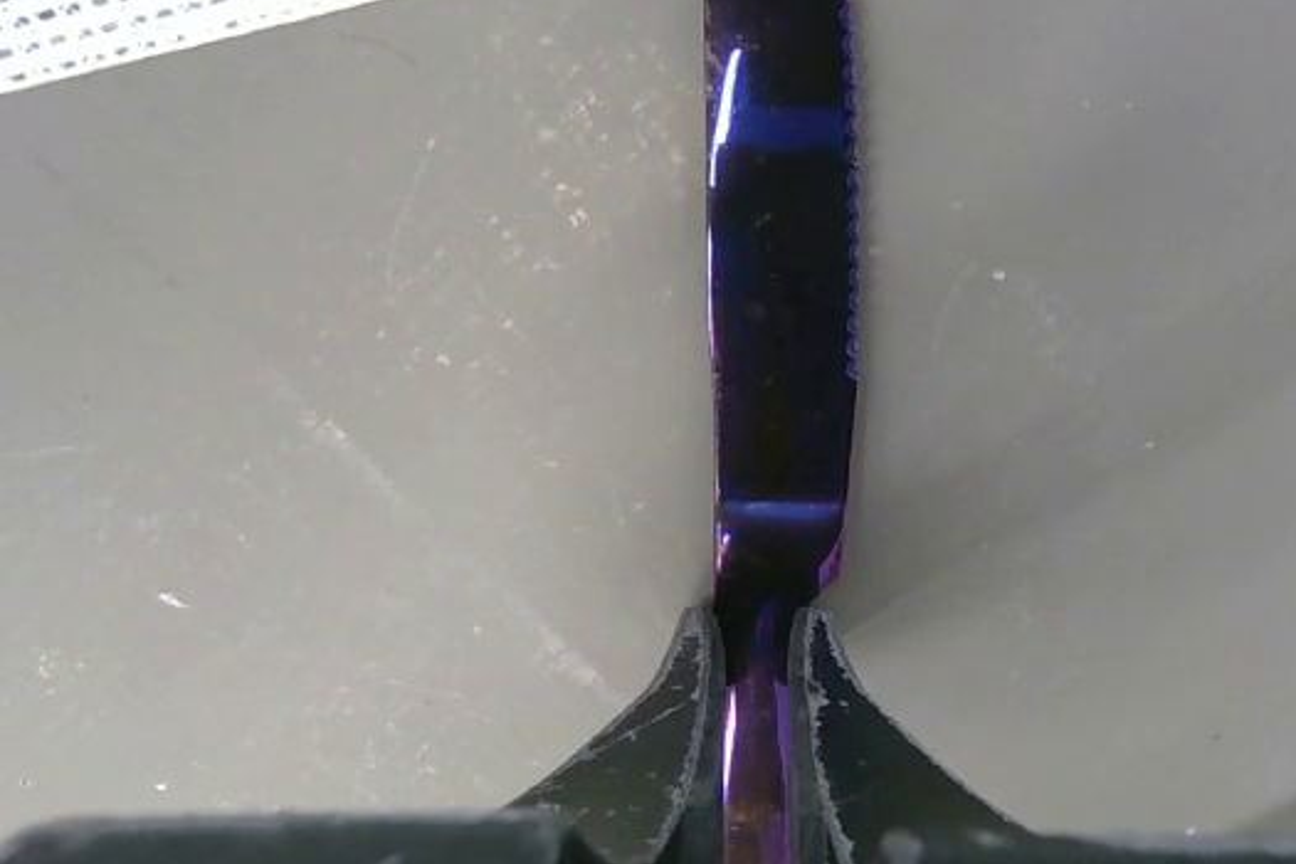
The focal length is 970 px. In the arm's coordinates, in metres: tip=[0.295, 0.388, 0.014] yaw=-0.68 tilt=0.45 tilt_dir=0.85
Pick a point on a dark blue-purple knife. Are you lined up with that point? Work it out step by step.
Dark blue-purple knife: pixel (781, 99)
Spot straight below the gripper: (765, 625)
Error right in the picture: about 0.002 m
Error up in the picture: about 0.076 m
Picture right, in the arm's axes = (cos(yaw), sin(yaw)) = (cos(-0.68), sin(-0.68)) = (0.778, -0.629)
Picture up, in the arm's axes = (-sin(yaw), cos(yaw)) = (0.629, 0.778)
Move = error right * picture right + error up * picture up = 0.002 * (0.778, -0.629) + 0.076 * (0.629, 0.778) = (0.049, 0.058) m
Target = tip + move = (0.295, 0.388) + (0.049, 0.058) = (0.344, 0.446) m
Distance to move = sqrt(0.049^2 + 0.058^2) = 0.076 m
Lined up (within 0.02 m)? 0.076 >= 0.02, so no
